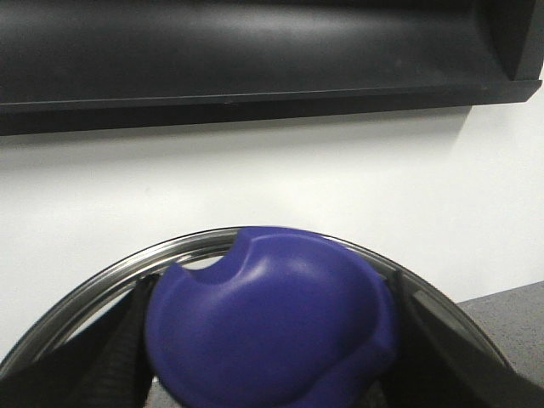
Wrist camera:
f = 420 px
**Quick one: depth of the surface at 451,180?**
51.5 cm

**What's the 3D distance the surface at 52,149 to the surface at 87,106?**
9.1 cm

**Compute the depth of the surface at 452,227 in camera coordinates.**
54.5 cm

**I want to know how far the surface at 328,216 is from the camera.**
47.4 cm

